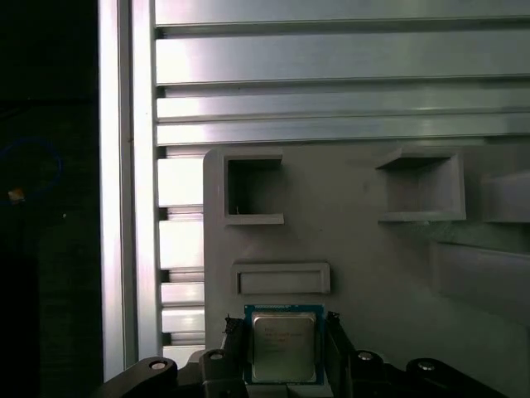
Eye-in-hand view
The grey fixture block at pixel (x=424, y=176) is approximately 4.6 centimetres in width.
